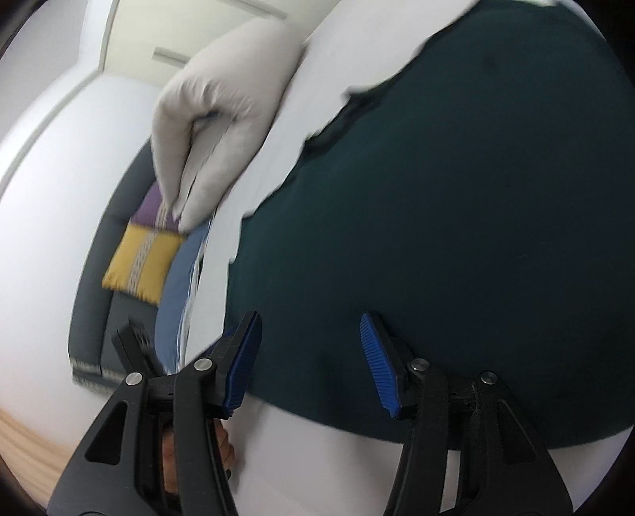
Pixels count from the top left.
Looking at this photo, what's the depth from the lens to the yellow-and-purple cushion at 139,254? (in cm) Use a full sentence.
The distance from the camera to the yellow-and-purple cushion at 139,254 is 109.7 cm.
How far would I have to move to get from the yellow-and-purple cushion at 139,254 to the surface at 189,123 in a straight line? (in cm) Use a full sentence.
From the yellow-and-purple cushion at 139,254 to the surface at 189,123 it is 80.6 cm.
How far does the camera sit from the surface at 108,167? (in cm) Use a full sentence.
The distance from the camera to the surface at 108,167 is 161.4 cm.
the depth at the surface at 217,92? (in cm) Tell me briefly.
The depth of the surface at 217,92 is 46.5 cm.
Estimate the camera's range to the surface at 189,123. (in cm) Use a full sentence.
The image puts the surface at 189,123 at a depth of 64.6 cm.
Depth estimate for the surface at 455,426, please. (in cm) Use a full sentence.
Judging by eye, the surface at 455,426 is 6.3 cm from the camera.
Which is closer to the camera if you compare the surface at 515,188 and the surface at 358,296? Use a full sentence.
Measured from the camera, the closer of the surface at 515,188 and the surface at 358,296 is the surface at 515,188.
